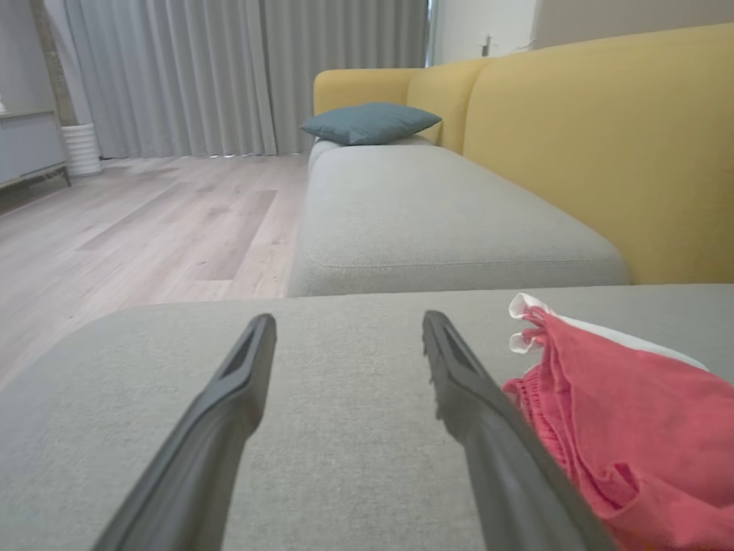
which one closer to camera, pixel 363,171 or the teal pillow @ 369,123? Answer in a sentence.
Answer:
That would be pixel 363,171.
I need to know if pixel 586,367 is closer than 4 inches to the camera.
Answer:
no
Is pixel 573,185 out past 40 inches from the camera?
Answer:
no
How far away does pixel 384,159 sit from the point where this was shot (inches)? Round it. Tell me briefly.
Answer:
Close to 47 inches.
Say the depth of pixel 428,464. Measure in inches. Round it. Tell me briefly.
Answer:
Roughly 8 inches.
